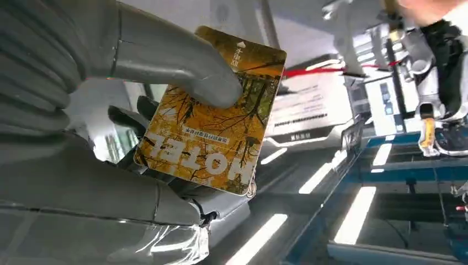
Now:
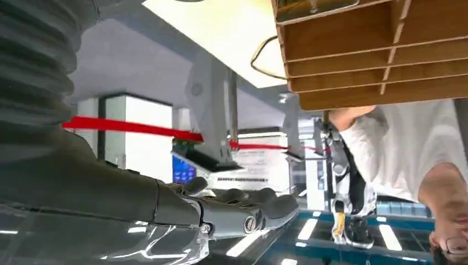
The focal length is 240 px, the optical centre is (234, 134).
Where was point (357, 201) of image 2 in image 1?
[450, 100]
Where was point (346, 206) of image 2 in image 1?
[436, 109]
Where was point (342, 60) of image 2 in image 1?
out of view
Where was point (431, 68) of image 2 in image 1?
out of view
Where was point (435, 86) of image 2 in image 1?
out of view
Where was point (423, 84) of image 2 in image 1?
out of view
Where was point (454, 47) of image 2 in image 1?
out of view
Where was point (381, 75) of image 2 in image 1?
out of view
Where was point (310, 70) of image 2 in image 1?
out of view
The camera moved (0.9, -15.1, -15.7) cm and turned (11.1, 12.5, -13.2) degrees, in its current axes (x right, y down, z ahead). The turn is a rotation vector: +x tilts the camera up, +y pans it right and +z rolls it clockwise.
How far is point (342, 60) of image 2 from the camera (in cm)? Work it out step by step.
Match in image 1: out of view, so can't triangulate
Estimated depth ~ 25.4 cm
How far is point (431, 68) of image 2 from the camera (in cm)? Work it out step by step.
Match in image 1: out of view, so can't triangulate
Estimated depth ~ 24.6 cm
